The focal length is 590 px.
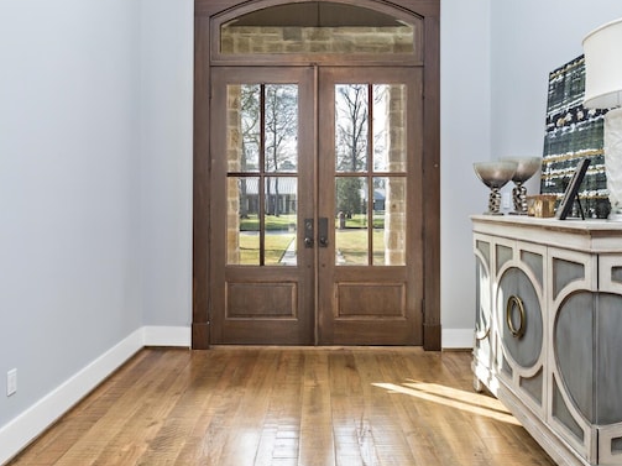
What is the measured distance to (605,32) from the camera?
2155mm

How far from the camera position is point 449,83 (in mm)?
4570

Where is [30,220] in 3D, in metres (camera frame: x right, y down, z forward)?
(-1.33, -0.06, 2.78)

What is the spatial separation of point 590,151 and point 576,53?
2.02 ft

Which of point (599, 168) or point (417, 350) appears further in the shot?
point (417, 350)

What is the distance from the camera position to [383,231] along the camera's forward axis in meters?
4.64

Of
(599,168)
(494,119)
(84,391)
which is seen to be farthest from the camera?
(494,119)

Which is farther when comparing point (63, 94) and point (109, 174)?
point (109, 174)

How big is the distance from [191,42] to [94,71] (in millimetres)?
1162

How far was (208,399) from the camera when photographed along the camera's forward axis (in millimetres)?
3408

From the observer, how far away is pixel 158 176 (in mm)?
4622

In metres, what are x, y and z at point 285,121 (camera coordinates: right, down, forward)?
(-0.21, -0.88, 4.64)

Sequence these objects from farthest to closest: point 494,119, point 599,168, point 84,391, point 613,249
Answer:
point 494,119, point 84,391, point 599,168, point 613,249

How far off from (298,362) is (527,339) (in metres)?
1.93

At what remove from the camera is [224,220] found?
15.3 feet

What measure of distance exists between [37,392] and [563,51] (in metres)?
3.31

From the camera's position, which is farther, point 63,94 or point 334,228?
point 334,228

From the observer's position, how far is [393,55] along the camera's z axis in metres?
4.61

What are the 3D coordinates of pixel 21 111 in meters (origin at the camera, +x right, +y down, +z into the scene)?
(-1.33, -0.56, 2.69)

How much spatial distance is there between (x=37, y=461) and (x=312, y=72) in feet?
10.7

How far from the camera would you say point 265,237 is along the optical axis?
15.3ft

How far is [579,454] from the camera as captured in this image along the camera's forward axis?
2148 millimetres

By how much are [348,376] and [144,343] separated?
5.74 feet
